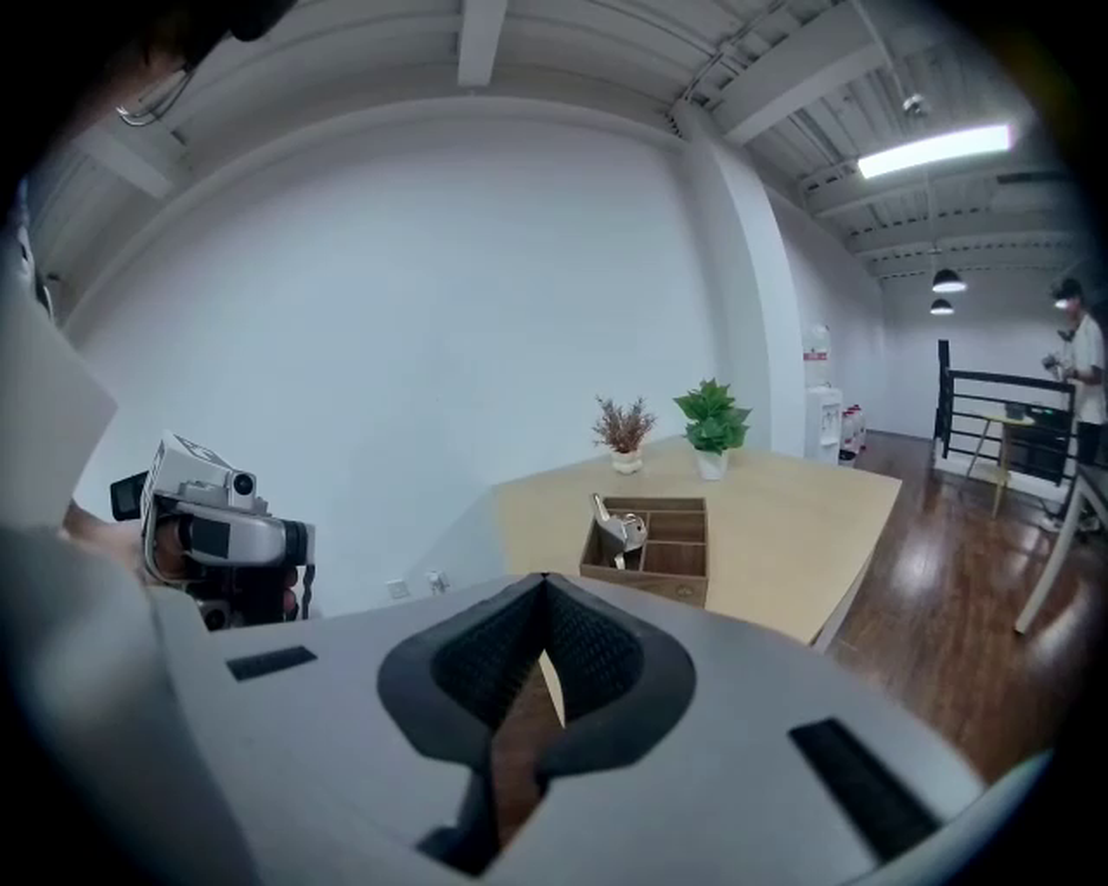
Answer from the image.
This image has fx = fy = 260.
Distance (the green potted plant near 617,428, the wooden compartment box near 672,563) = 575 millimetres
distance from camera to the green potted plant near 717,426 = 646 millimetres
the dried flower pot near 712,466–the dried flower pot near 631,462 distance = 278 millimetres
